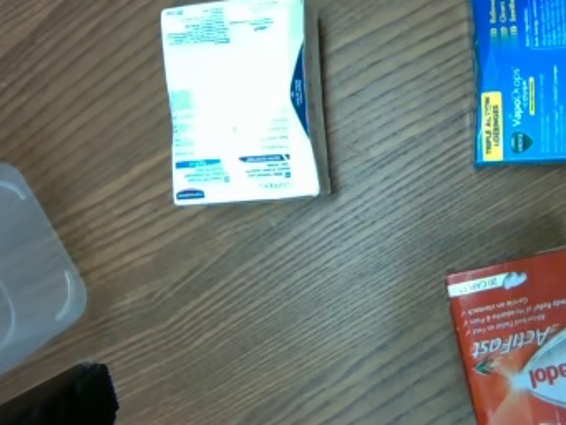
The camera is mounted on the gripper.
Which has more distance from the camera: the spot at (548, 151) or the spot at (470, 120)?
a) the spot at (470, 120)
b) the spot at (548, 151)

a) the spot at (470, 120)

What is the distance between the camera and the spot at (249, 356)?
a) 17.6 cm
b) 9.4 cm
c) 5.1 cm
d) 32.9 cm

d) 32.9 cm

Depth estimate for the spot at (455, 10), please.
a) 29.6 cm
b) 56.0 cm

a) 29.6 cm

